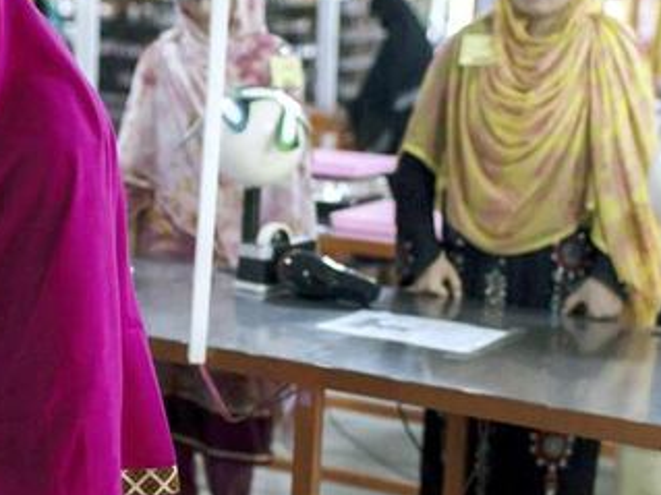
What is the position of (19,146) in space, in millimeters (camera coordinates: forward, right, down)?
(1358, -313, -103)

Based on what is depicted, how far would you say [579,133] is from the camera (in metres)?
2.73

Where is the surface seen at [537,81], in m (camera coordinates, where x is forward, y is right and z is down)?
(2.73, 0.40, -0.32)

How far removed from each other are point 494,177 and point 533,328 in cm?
35

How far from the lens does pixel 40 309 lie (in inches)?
52.6

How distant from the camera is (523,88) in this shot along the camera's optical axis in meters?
2.74

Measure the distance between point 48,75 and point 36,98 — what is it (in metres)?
0.03

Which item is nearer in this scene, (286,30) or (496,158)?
(496,158)

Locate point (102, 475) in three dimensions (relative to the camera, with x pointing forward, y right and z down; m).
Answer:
(1.35, -0.23, 0.23)

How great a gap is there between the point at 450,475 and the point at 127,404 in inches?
61.3

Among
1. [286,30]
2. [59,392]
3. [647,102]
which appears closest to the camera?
[59,392]

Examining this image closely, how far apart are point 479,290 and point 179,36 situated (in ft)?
3.26

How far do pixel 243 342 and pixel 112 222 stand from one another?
963 mm

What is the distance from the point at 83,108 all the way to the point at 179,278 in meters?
1.56

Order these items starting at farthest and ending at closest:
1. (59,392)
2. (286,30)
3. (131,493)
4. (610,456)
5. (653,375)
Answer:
(286,30)
(610,456)
(653,375)
(131,493)
(59,392)

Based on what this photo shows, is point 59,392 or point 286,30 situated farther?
point 286,30

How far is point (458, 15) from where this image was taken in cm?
986

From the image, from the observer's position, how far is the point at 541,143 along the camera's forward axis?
2738mm

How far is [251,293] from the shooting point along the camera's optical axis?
2.82 metres

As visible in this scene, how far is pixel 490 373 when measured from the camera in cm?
223

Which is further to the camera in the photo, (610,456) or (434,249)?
(610,456)

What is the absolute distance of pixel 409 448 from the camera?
4660mm

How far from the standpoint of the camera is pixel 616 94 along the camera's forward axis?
107 inches
